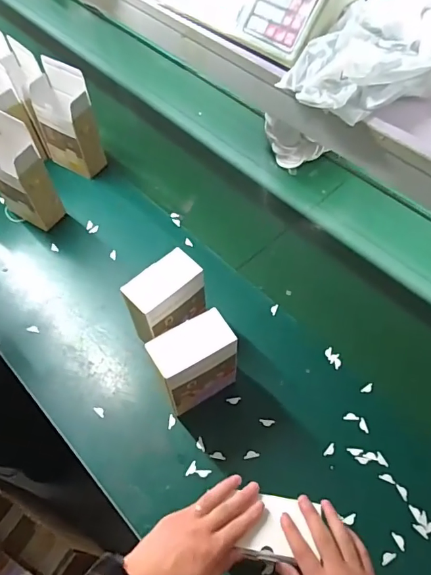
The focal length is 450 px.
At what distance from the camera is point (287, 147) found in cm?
106.2

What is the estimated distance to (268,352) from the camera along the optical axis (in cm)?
82.4

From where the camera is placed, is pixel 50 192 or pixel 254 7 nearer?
pixel 254 7

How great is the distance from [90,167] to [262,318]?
530 millimetres

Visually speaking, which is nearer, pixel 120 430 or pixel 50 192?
pixel 120 430

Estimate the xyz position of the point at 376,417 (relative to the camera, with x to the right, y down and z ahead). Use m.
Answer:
(0.268, 0.217, 0.754)

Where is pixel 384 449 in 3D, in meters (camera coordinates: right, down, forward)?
(0.271, 0.260, 0.727)

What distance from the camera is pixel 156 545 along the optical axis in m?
0.494

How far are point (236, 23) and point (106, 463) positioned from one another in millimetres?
653

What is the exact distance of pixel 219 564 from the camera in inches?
19.26

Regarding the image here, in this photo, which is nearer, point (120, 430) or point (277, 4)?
point (277, 4)

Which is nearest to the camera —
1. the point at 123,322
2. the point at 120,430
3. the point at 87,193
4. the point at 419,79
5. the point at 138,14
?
the point at 419,79

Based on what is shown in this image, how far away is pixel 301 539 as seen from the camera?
1.660 ft

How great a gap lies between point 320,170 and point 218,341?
2.032 feet

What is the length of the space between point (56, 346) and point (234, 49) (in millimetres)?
588

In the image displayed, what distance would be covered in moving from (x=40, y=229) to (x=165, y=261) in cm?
39.7

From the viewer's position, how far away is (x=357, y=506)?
683 mm

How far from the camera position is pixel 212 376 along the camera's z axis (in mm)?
721

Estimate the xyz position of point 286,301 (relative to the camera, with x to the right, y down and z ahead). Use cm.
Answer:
(13.8, 2.8, 88.0)

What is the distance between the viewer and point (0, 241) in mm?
977

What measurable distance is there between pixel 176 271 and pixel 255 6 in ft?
1.244

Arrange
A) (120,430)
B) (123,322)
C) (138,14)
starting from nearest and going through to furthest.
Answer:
(138,14) < (120,430) < (123,322)

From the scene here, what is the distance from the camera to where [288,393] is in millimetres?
787
